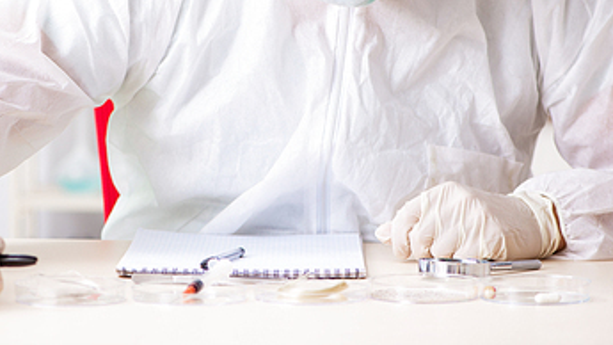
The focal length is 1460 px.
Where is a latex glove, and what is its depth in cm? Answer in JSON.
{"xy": [473, 224], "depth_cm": 118.8}
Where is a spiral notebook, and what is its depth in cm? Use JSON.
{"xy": [254, 256], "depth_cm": 117.0}
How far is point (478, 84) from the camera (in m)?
1.346
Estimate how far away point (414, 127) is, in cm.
133.6
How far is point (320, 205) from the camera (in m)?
1.325
